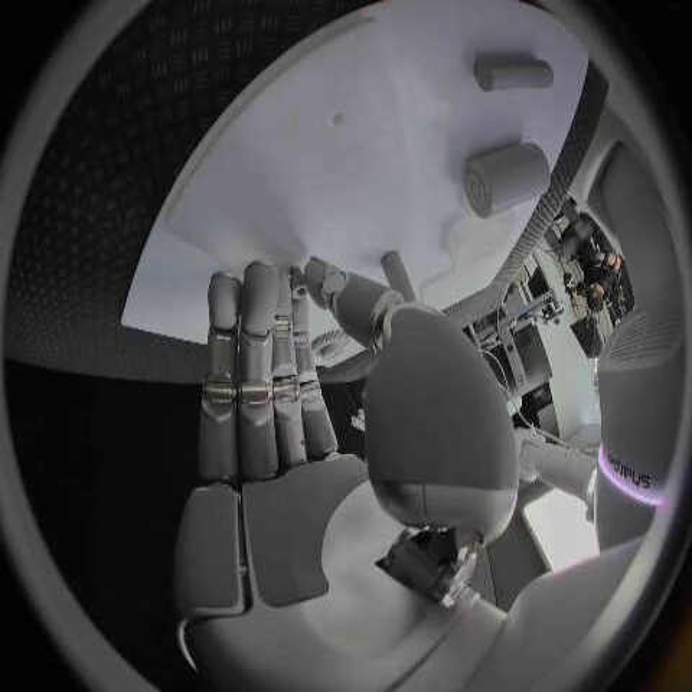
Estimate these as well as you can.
What distance separates the spot at pixel (424, 201) from the camera? Use a full sentence.

From the lens, the spot at pixel (424, 201) is about 114 mm away.

Which one is deeper in the image, the spot at pixel (358, 163) or the spot at pixel (374, 202)? Use a full sentence.

Comparing how far the spot at pixel (374, 202) and the spot at pixel (358, 163) are from the camera, the farther is the spot at pixel (374, 202).

So is the spot at pixel (349, 193) further from the camera than 44 mm, would you say? True or false?

true

Who is nearer to the camera, the spot at pixel (379, 208) or the spot at pixel (320, 320)? Use a full sentence.

Between the spot at pixel (379, 208) and the spot at pixel (320, 320), the one more in the foreground is the spot at pixel (379, 208).

What's the depth of the spot at pixel (323, 221) in this frame? Use a full sentence.

The distance between the camera and the spot at pixel (323, 221) comes out to 104 mm.

